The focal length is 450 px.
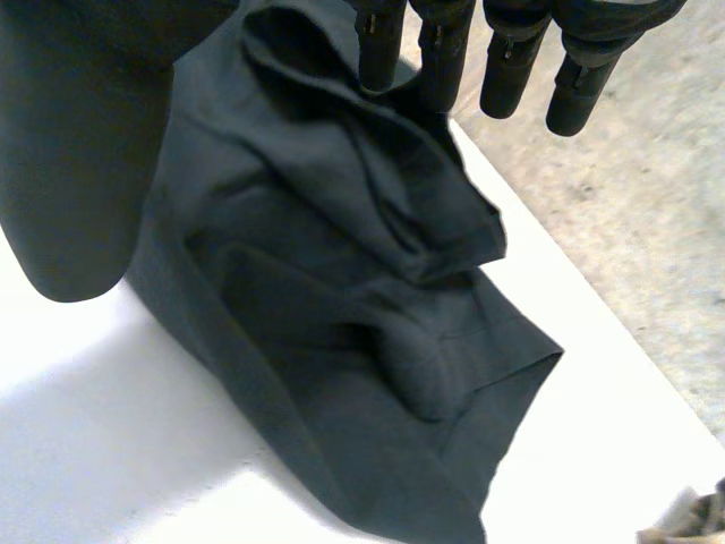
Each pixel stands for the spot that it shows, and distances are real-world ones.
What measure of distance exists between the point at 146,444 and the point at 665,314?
621 mm

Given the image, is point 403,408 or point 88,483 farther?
point 403,408

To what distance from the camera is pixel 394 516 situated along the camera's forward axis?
18.8 cm

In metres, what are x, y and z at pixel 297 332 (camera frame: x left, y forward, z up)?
(0.027, 0.199, -0.029)

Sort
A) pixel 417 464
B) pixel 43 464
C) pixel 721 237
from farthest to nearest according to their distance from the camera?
pixel 721 237, pixel 417 464, pixel 43 464

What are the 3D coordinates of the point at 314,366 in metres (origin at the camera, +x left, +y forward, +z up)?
(0.020, 0.202, -0.044)

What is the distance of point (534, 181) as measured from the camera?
24.81 inches

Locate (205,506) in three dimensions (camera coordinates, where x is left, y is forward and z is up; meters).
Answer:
(0.052, 0.150, -0.081)

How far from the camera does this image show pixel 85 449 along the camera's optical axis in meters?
0.141

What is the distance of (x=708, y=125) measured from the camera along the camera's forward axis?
0.506 meters

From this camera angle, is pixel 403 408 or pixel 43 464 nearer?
pixel 43 464

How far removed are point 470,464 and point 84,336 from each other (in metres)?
0.188

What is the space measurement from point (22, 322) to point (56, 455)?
0.046m

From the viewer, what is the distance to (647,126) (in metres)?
0.541

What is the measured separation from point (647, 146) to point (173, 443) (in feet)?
2.003

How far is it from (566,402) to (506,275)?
132 millimetres

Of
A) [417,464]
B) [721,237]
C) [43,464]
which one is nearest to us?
[43,464]

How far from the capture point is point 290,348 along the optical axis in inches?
7.76

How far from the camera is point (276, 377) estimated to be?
0.187 m

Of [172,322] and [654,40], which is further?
[654,40]

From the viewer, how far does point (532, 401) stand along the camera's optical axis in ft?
0.961

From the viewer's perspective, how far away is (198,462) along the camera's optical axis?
0.157 m

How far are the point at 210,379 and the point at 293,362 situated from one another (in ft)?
0.123
